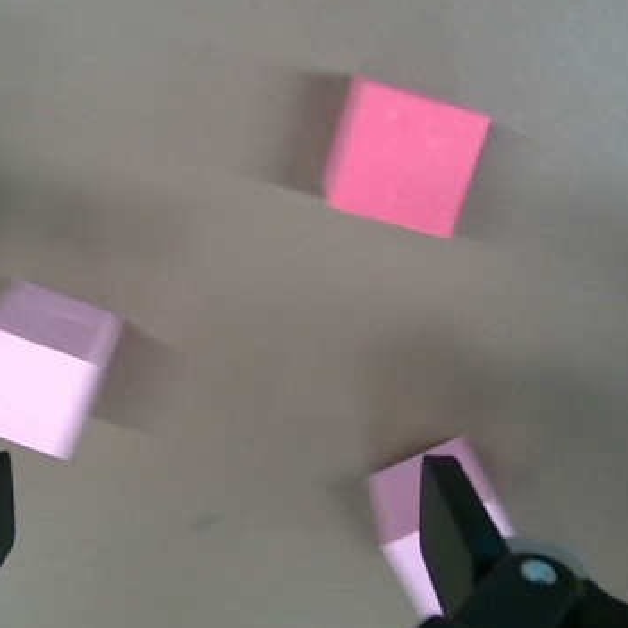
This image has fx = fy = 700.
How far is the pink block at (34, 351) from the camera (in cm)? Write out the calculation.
Real size: about 8.3 cm
Opposite edges: (5, 437), (56, 292)
Size in the image = sqrt((56 - 5)^2 + (437 - 292)^2) = 154 px
Depth = focal length * real size / size in the image = 700 * 8.3 / 154 = 37.7 cm
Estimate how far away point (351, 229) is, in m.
0.388
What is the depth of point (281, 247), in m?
0.392
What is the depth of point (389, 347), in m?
0.405
